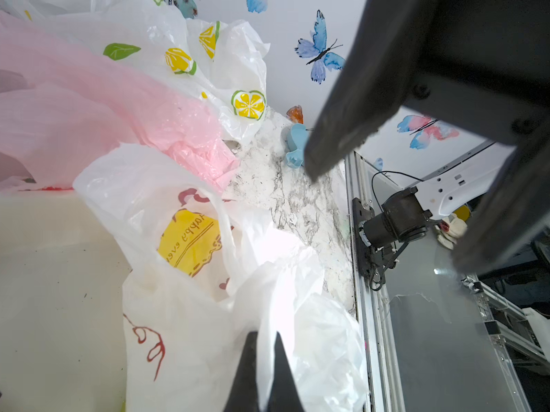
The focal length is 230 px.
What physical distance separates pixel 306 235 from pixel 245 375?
1.303 feet

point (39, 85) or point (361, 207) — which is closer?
point (39, 85)

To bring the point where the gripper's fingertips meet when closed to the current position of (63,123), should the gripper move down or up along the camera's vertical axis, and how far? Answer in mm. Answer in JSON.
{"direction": "up", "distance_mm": 108}

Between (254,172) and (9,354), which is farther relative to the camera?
(254,172)

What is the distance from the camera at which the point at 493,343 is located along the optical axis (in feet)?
2.242

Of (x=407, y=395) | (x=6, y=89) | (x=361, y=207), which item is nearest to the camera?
(x=6, y=89)

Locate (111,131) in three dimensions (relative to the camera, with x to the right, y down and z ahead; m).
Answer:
(-0.138, -0.059, 0.186)

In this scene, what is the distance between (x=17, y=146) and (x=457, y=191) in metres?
0.543

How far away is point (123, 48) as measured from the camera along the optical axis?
1.061 ft

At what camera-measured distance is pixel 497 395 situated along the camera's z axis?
577 mm

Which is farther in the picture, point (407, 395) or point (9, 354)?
point (407, 395)

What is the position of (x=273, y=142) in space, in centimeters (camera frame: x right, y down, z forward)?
(-0.5, -13.8, 54.7)

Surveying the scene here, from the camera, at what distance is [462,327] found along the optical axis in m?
0.627

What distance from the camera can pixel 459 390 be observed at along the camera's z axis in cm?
50.4

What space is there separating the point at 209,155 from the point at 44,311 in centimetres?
23.1

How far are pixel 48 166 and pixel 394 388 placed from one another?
54.2 centimetres

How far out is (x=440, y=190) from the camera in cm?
43.0

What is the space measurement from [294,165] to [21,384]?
0.477 metres

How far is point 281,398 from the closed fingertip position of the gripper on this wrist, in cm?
3.4

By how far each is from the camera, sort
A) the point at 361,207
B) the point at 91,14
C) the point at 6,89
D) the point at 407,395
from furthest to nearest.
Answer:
1. the point at 361,207
2. the point at 407,395
3. the point at 91,14
4. the point at 6,89

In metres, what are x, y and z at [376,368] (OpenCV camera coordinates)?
(0.170, 0.258, 0.402)

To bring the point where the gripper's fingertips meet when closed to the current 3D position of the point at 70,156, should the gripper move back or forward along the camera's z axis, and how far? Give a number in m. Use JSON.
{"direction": "forward", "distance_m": 0.068}

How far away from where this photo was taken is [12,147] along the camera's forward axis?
13.9 centimetres

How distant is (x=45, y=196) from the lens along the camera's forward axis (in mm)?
184

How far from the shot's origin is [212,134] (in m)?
0.294

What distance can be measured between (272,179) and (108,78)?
1.091ft

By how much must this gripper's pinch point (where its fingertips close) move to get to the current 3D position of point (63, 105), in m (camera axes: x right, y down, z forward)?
(-0.146, -0.120, 0.063)
